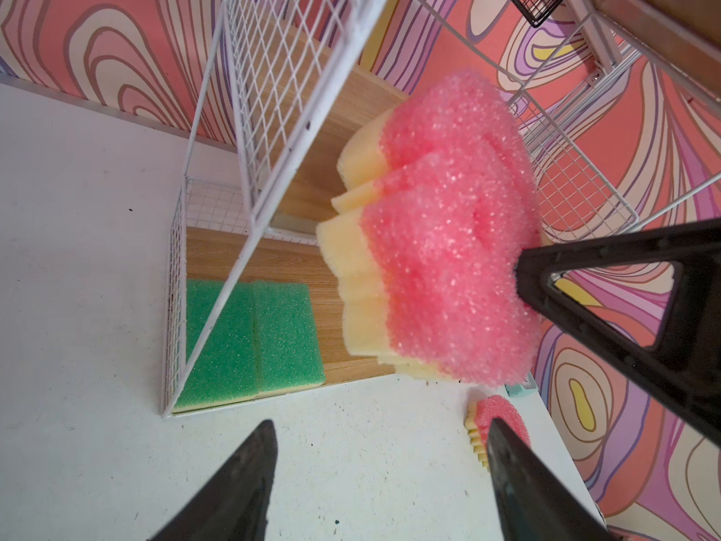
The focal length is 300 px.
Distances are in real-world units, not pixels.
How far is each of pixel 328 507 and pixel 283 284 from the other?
0.219m

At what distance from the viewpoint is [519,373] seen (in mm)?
104

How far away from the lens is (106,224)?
0.329 meters

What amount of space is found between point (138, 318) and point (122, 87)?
0.311 metres

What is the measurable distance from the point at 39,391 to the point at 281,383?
0.570ft

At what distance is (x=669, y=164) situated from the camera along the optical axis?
1.643 ft

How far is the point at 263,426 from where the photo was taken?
91 millimetres

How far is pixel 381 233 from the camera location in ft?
0.315

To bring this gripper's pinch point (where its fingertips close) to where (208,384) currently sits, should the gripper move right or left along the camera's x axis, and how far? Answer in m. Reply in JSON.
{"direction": "left", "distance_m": 0.137}

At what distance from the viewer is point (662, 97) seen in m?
0.511

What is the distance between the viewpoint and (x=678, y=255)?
0.083m

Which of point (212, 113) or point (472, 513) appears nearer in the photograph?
point (472, 513)

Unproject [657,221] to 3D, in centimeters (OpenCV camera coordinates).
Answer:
(54.2, -8.4, 51.3)

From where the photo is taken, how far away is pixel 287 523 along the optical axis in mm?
276

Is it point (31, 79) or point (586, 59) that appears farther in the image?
point (586, 59)

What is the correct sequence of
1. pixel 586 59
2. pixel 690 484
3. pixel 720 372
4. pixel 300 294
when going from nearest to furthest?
pixel 720 372
pixel 300 294
pixel 690 484
pixel 586 59

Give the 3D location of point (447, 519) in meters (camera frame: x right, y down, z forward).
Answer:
(0.104, 0.276, 0.356)

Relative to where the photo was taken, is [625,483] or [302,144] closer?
[302,144]

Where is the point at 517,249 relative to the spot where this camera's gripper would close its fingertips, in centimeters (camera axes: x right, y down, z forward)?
(5.1, -5.6, 1.0)

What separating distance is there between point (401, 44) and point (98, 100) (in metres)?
0.436

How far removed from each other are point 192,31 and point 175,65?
4.8cm

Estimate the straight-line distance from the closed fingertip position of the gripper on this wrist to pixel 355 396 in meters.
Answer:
0.297

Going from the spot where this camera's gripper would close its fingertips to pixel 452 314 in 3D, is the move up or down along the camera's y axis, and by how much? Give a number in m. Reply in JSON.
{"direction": "up", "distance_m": 0.037}

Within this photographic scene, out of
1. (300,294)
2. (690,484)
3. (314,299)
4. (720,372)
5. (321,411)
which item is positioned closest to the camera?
(720,372)

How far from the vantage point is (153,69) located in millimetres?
412

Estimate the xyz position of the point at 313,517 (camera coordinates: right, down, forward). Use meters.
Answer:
(-0.043, 0.215, 0.288)

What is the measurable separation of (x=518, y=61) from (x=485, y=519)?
0.706 metres
